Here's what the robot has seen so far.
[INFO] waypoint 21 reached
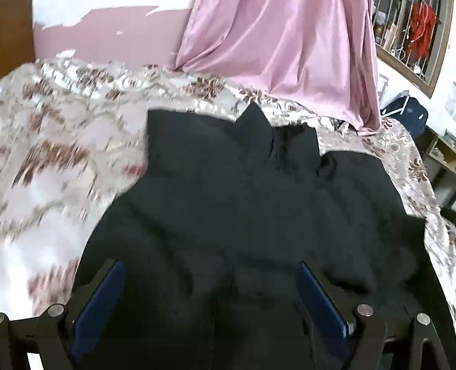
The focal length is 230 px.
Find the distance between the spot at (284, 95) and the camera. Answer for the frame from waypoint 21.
Roughly 108cm from the viewpoint.
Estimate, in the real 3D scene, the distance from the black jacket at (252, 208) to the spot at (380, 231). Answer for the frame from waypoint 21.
Approximately 24cm.
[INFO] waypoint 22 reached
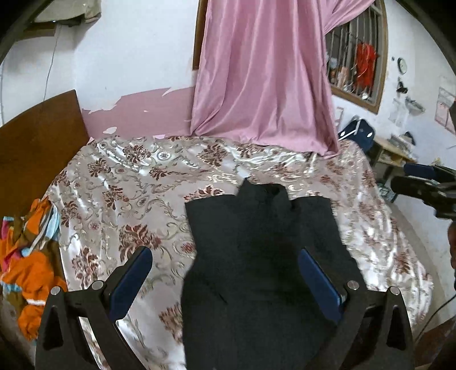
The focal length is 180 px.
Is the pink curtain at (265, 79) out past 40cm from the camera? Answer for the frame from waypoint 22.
Yes.
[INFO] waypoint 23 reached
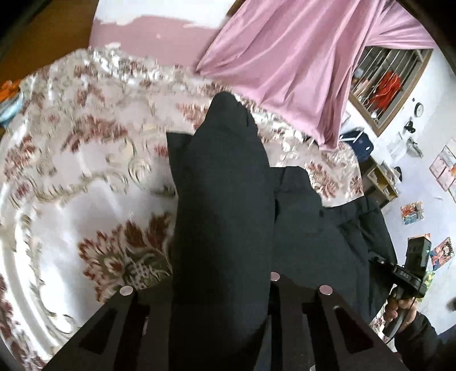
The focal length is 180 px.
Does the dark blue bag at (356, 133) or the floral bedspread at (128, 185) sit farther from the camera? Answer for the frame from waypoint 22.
The dark blue bag lies farther out.
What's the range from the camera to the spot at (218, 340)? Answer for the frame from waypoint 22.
It's roughly 26cm from the lens.
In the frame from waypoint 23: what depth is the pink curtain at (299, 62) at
It's 78cm away.
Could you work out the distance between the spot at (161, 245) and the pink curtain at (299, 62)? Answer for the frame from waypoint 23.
About 121cm.
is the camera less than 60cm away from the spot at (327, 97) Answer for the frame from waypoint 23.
No.
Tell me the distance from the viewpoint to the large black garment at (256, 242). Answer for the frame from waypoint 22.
That's 46cm.
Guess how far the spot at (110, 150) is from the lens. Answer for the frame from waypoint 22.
I'd say 87cm.
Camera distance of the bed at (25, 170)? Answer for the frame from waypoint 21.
Looks like 25cm.
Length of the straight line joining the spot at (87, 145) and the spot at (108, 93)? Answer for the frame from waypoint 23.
Roughly 38cm.
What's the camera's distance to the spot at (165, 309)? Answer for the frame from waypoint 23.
Roughly 6cm from the viewpoint.
